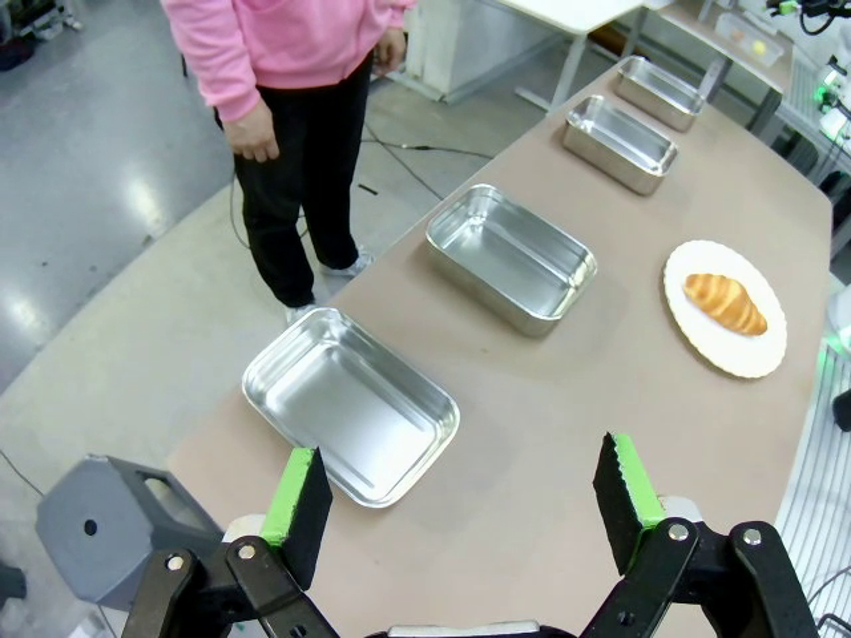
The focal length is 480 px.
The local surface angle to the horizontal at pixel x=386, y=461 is 1°.
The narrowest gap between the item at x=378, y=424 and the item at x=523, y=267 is 11.9cm.
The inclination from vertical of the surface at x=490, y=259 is 89°.
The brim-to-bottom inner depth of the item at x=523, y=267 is 5.3cm.
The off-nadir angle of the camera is 31°.
